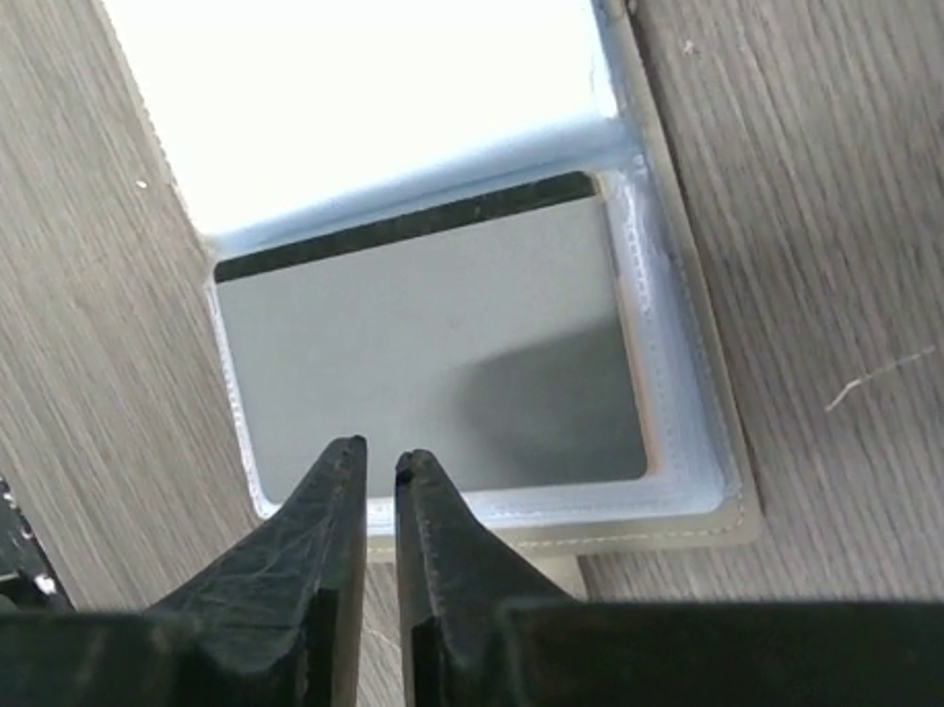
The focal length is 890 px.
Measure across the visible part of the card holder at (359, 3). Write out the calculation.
Actual span: about 9.5 cm
Edges: (213, 267), (662, 138)
Span in the image = sqrt((662 - 213)^2 + (267 - 138)^2) = 467 px
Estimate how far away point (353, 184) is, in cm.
17.4
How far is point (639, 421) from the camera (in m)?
0.16
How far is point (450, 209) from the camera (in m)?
0.16
